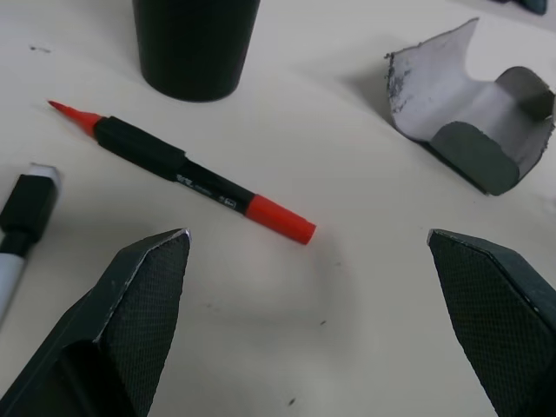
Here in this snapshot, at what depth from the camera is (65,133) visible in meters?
0.163

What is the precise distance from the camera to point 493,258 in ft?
0.242

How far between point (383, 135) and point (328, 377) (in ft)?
0.531

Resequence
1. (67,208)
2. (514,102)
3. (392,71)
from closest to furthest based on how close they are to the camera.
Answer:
(67,208), (392,71), (514,102)

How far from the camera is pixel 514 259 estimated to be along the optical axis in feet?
0.240

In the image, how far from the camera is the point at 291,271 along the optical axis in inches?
5.95

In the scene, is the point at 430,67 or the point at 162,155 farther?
the point at 430,67

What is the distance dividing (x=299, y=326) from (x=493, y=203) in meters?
0.162

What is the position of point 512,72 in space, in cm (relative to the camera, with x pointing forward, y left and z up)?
(30.8, -21.3, 12.5)

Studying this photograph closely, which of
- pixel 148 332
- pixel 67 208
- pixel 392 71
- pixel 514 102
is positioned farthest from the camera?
pixel 514 102

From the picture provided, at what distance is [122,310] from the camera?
6.1 centimetres

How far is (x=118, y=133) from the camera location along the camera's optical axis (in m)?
0.157

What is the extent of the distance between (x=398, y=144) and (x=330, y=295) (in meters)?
0.129

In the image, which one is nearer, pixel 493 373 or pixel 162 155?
pixel 493 373

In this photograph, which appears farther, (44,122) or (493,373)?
(44,122)

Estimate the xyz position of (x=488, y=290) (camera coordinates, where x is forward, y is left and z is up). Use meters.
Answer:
(0.073, -0.045, -0.017)

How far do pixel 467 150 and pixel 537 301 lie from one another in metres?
0.183

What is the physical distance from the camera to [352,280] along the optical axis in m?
0.155

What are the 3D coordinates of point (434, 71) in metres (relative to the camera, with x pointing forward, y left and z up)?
(0.266, -0.123, 0.108)

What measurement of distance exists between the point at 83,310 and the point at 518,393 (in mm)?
81

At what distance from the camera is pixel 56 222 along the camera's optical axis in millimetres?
136

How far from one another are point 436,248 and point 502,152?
0.151m

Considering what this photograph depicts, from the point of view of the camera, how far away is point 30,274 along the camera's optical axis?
12.3cm
